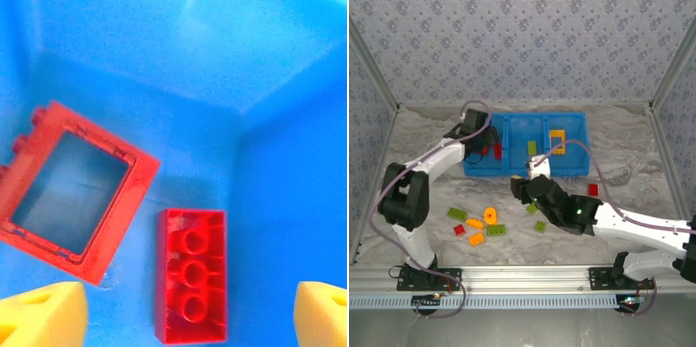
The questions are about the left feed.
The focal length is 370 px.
* **left/right shift for the blue bin at pixel [303, 173]:** right 4.9 cm
* **the blue bin at pixel [303, 173] forward offset from the fingertips along the approach axis:** 7.4 cm
* **the red brick at pixel [190, 274] forward offset from the fingertips along the approach axis:** 7.7 cm
